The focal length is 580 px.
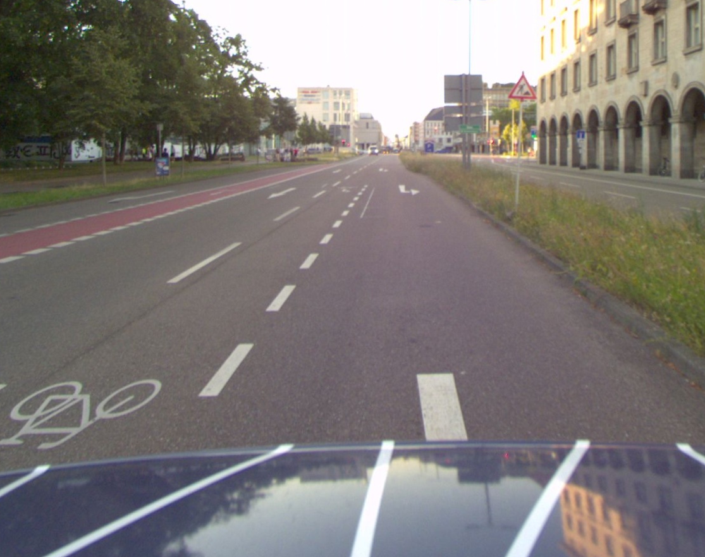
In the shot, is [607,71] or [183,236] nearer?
[183,236]

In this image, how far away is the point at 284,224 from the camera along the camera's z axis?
1326 centimetres

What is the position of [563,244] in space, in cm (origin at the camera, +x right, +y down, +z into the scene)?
(271, -45, 733)

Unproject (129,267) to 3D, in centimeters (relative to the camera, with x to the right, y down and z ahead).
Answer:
(-328, -23, 893)

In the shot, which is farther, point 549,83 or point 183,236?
point 549,83

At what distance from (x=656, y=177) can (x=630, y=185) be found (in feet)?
18.1

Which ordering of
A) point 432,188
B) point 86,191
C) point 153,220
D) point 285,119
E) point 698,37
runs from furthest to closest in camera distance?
point 285,119
point 698,37
point 86,191
point 432,188
point 153,220

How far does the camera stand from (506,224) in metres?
10.6

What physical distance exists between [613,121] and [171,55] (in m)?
31.3

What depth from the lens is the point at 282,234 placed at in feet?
38.3

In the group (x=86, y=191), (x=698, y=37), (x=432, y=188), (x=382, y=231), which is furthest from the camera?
(x=698, y=37)

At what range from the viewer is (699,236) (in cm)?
841

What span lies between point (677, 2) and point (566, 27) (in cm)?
2093

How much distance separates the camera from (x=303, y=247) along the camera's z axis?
10.0 metres

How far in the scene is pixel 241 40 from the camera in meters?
57.6

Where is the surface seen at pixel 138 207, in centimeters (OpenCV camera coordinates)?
(-659, -229, 1816)

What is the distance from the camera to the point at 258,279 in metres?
7.81

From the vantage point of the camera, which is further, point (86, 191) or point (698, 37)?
point (698, 37)

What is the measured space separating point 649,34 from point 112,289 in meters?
33.1

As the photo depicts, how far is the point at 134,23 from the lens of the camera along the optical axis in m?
28.0

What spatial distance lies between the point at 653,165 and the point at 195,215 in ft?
89.7

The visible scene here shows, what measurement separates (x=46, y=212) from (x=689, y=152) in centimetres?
2855

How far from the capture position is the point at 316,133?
7793 centimetres
